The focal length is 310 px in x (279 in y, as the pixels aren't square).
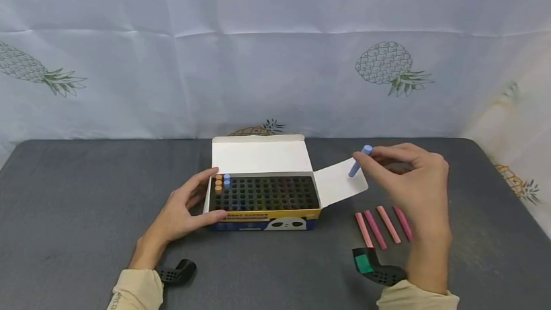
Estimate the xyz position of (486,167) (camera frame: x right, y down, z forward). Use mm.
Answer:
(427, 28, 707)

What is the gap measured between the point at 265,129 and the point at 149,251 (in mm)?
347

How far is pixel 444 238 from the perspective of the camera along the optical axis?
1.237 ft

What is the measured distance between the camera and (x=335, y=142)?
0.707m

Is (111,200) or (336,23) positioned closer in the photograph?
(336,23)

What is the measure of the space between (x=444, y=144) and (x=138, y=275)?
683 millimetres

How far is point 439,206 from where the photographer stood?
382mm

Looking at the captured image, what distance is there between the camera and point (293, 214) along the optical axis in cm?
49.7

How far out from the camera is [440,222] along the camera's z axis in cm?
38.0

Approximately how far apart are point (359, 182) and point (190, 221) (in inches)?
10.38

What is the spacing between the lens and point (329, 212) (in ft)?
1.894

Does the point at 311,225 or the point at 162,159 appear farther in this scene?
the point at 162,159

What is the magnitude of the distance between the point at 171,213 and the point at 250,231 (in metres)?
0.142

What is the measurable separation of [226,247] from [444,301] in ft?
0.979

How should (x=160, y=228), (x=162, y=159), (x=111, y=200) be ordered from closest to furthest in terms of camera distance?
(x=160, y=228) → (x=111, y=200) → (x=162, y=159)

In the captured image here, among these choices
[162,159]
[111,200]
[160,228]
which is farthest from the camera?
[162,159]

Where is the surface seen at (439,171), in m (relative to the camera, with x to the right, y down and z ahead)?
(0.187, 0.021, 0.390)

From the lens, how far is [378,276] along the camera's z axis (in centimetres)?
39.1

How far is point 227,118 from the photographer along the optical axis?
0.613 meters

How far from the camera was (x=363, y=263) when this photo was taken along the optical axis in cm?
39.9

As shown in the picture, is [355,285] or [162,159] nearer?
[355,285]

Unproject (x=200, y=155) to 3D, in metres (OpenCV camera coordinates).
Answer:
(-0.158, 0.002, 0.637)

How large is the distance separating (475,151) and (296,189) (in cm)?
44.3
